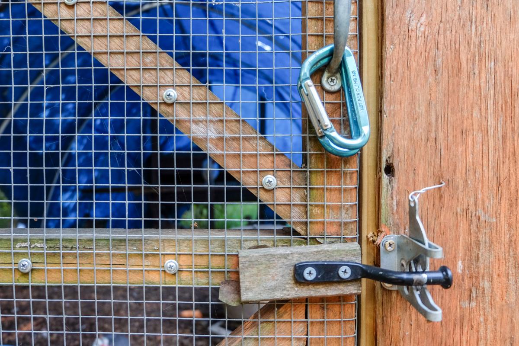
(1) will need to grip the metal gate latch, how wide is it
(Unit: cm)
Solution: The metal gate latch: about 12.0 cm.
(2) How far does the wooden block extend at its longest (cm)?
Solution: About 9.5 cm.
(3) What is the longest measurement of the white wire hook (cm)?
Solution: That's around 3.2 cm.
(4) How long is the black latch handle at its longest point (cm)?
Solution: Estimated 12.3 cm.
